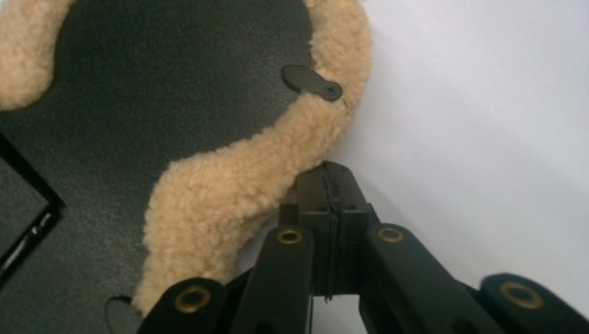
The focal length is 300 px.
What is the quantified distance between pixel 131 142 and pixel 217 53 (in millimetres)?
55

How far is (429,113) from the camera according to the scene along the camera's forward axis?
5.80 inches

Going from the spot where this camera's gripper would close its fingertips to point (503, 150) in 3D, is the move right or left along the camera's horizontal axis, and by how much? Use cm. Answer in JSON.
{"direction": "right", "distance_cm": 9.2}

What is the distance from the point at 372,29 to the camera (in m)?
0.158

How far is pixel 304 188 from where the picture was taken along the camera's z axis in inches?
3.61

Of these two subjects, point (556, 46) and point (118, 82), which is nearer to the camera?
point (118, 82)

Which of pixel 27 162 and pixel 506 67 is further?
pixel 506 67

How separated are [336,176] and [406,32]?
104 mm

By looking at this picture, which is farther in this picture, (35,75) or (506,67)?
(506,67)

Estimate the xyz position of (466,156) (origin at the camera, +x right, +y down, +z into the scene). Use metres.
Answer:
(0.081, -0.005, 0.142)

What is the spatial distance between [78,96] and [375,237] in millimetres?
141

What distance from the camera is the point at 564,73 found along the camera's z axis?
15.5 centimetres

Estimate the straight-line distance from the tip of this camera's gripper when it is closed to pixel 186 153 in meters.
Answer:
0.059

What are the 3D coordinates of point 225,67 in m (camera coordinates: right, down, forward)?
(-0.031, -0.045, 0.138)

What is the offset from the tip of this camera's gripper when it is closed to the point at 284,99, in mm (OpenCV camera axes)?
(-13, -36, 20)

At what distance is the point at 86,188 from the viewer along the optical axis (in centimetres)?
12.5

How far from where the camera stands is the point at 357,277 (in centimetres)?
8.0

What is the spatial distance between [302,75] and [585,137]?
14.2 centimetres

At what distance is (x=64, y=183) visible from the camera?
125 mm

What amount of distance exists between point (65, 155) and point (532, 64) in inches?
9.01

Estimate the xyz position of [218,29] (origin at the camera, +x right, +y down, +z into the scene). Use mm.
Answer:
(-36, -65, 142)

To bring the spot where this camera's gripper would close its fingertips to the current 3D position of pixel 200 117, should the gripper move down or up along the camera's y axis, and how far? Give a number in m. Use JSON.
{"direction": "up", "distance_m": 0.028}

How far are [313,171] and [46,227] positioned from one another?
0.361 ft

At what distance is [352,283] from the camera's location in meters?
0.081

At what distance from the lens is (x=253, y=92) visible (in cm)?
13.5
